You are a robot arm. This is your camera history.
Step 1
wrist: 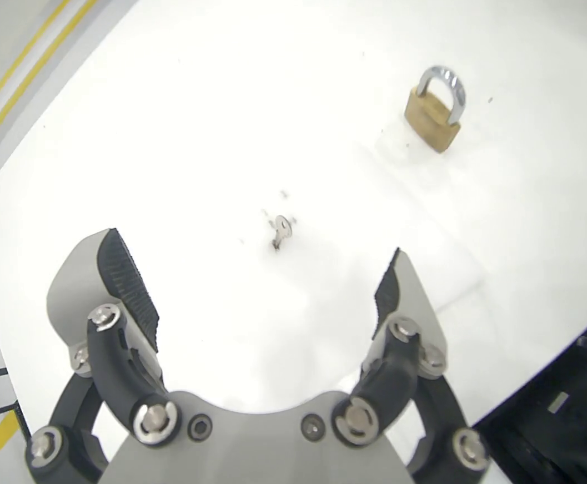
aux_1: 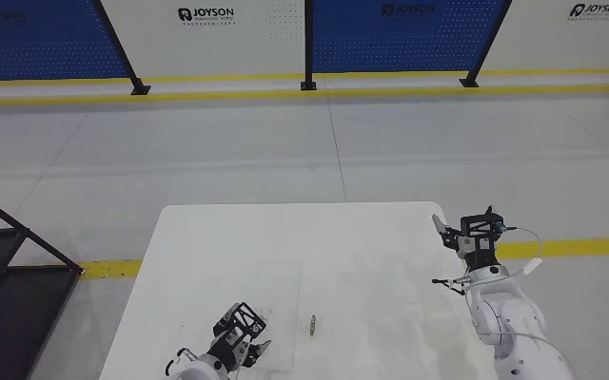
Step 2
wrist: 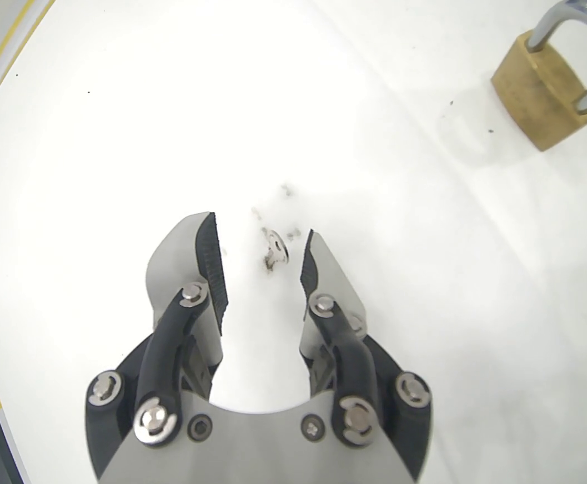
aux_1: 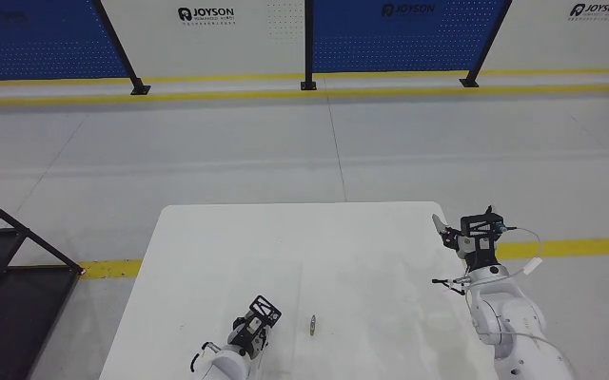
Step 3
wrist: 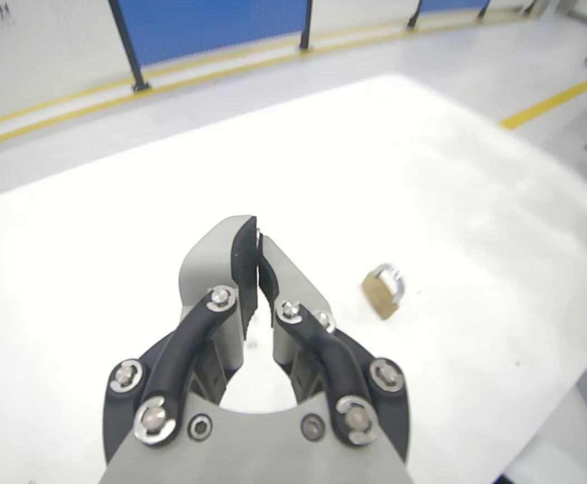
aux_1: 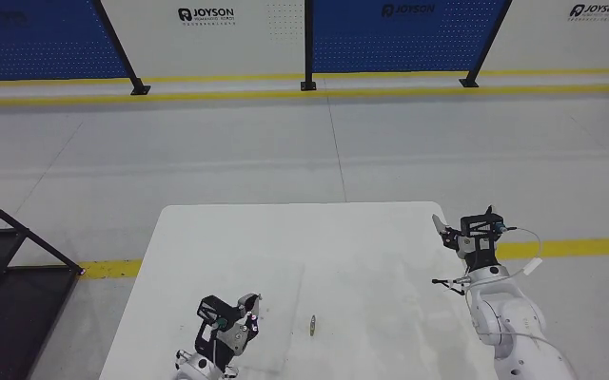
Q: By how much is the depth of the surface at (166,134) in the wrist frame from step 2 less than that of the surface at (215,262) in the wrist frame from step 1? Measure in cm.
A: 4.6
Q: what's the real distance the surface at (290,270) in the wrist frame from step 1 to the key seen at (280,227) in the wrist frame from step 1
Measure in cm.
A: 3.8
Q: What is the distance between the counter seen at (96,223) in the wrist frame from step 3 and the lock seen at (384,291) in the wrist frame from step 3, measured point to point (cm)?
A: 37.6
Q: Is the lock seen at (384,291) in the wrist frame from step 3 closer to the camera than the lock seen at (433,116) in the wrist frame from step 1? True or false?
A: False.
